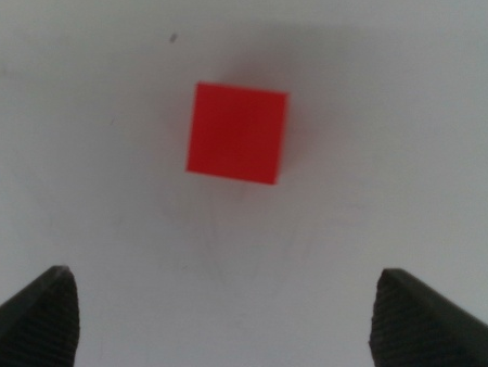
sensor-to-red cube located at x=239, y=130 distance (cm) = 24.9
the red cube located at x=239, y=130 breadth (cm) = 4.7
